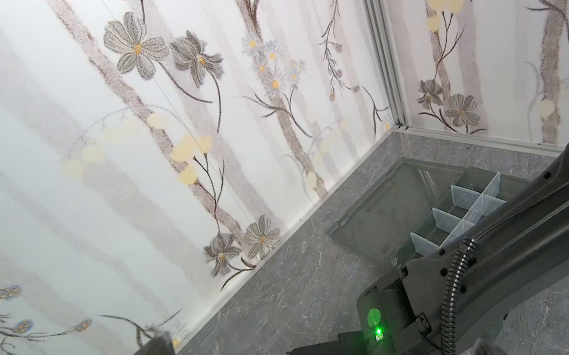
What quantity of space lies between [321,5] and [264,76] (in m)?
0.234

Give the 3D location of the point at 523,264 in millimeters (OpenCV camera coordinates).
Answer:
(169, 57, 194)

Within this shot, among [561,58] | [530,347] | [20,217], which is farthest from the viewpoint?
[561,58]

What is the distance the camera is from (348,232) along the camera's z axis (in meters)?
0.683

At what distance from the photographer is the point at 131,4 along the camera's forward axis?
21.13 inches

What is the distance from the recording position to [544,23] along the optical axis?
549 mm

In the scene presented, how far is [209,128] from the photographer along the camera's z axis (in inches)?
25.80

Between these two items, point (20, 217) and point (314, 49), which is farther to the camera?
point (314, 49)

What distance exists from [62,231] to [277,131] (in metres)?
0.445

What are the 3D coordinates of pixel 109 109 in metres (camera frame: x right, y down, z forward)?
(-0.295, -0.109, 0.554)

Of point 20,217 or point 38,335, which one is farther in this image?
point 38,335

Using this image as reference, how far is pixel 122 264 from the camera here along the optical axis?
2.032ft

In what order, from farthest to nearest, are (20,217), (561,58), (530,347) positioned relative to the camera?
(561,58) → (20,217) → (530,347)

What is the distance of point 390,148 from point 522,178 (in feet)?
1.135

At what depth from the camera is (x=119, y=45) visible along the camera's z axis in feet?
1.775

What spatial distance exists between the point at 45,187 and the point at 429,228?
0.686m

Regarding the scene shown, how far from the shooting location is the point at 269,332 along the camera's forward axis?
0.588 meters

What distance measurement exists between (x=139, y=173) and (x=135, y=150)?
42mm

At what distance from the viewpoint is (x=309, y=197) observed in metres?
0.839

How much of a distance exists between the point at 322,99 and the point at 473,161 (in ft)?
1.326

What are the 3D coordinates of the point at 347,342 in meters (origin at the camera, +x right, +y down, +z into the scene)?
(0.060, 0.144, 0.275)

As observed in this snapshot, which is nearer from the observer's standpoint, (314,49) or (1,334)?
(1,334)

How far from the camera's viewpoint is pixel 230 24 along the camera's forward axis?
63.1 centimetres
